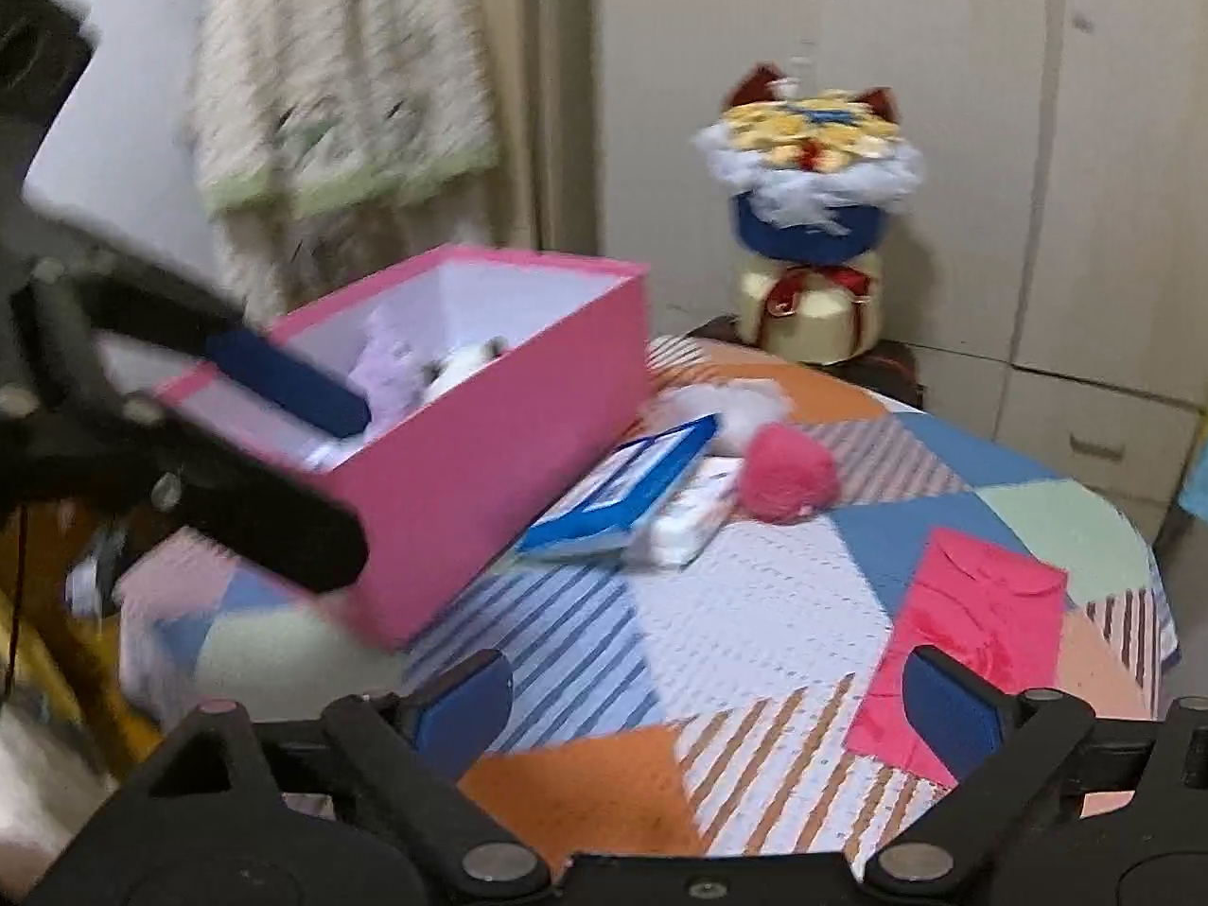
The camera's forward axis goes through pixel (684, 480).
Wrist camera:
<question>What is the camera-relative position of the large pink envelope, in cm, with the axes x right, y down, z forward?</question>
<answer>(15.3, 5.6, 36.6)</answer>
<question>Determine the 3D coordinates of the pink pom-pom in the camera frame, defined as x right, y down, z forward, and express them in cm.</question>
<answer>(4.8, -1.3, 40.2)</answer>
